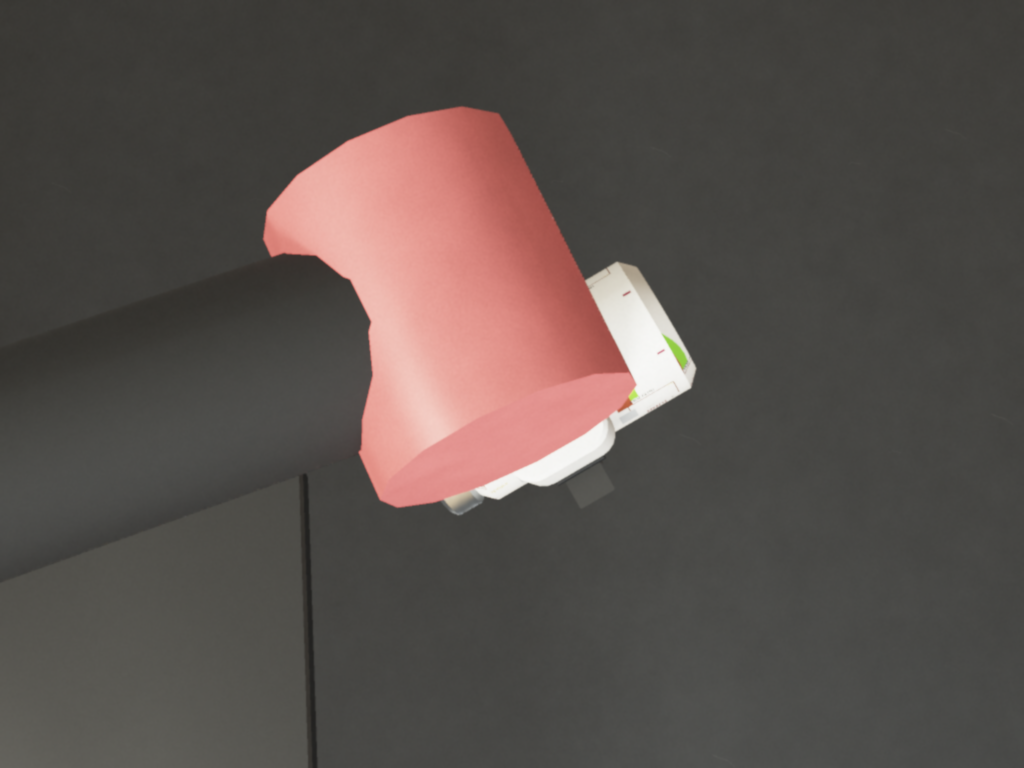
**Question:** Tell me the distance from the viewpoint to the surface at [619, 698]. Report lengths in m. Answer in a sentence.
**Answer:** The camera is separated from the surface at [619, 698] by 1.62 meters.

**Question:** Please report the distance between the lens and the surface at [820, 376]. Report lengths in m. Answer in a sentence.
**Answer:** The range from the camera to the surface at [820, 376] is 1.71 meters.

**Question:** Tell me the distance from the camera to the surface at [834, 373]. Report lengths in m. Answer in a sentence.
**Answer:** The distance between the lens and the surface at [834, 373] is 1.72 meters.

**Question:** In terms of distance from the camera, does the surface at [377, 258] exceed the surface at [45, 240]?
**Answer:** no

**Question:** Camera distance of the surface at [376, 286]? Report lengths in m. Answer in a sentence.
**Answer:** The range from the camera to the surface at [376, 286] is 0.46 meters.

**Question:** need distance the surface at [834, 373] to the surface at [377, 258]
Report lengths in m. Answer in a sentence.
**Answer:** The Euclidean distance from the surface at [834, 373] to the surface at [377, 258] measures 1.31 meters.

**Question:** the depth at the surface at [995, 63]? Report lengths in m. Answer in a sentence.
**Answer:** Relative to the camera, the surface at [995, 63] sits at a depth of 1.82 meters.

